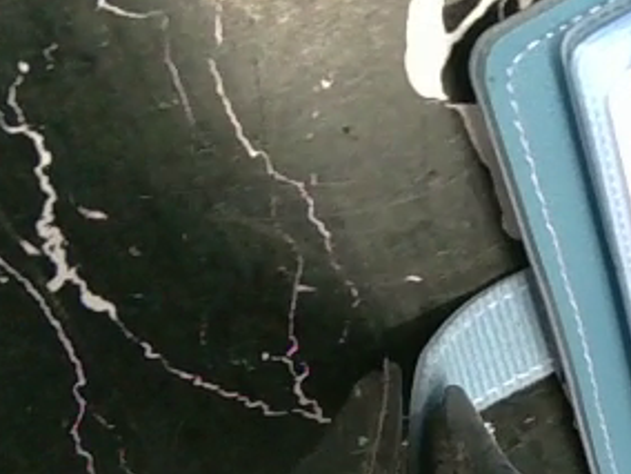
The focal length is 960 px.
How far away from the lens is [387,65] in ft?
0.411

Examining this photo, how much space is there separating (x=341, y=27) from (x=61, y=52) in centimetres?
3.3

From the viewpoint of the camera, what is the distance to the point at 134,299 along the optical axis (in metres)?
0.129

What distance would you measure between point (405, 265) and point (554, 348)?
0.099 ft

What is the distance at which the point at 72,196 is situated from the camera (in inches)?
4.74

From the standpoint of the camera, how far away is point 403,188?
0.439 ft

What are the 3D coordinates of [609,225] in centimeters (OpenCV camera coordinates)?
(4.1, -0.2, 13.0)

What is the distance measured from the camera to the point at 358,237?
0.443 feet

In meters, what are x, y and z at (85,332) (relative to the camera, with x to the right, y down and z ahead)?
(-0.029, 0.013, 0.129)

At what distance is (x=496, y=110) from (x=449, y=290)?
0.031 metres

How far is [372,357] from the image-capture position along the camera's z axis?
0.145 meters

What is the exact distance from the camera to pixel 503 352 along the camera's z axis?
0.149m

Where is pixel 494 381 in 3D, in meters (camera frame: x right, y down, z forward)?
(0.029, 0.023, 0.150)

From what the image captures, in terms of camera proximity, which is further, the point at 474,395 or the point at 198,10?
the point at 474,395

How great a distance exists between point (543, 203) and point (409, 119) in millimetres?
22

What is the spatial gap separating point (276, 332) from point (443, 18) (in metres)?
0.049

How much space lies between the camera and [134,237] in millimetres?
125

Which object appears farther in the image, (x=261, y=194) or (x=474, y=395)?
(x=474, y=395)

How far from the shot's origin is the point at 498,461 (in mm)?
105
